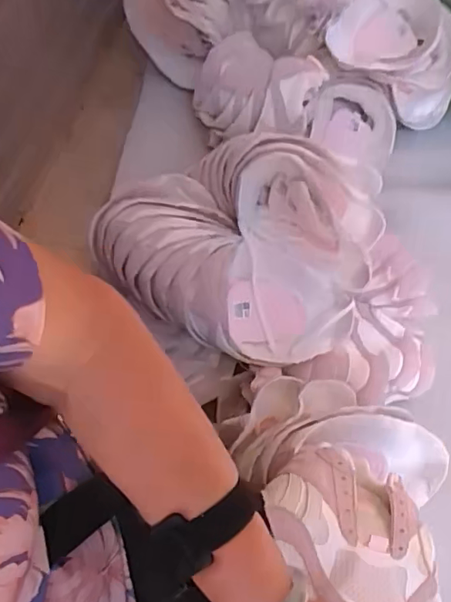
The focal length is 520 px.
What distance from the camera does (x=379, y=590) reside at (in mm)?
341

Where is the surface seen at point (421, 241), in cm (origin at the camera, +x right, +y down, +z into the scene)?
(36.4, -9.2, 103.3)

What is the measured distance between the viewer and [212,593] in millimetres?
271

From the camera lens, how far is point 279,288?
0.745 meters

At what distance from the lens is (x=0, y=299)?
0.772 ft

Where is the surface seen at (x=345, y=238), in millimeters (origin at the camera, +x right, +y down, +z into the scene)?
(155, -68, 719)

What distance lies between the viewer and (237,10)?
1104 mm

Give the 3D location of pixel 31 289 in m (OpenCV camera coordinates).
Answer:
(-0.090, -0.001, 0.249)

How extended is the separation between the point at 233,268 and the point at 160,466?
498 mm

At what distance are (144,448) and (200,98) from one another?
0.866 m

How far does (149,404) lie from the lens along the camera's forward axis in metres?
0.280

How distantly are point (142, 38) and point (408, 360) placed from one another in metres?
0.796

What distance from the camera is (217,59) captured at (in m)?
1.030

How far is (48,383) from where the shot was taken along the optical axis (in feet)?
0.904

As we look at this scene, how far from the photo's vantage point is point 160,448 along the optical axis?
0.911 feet
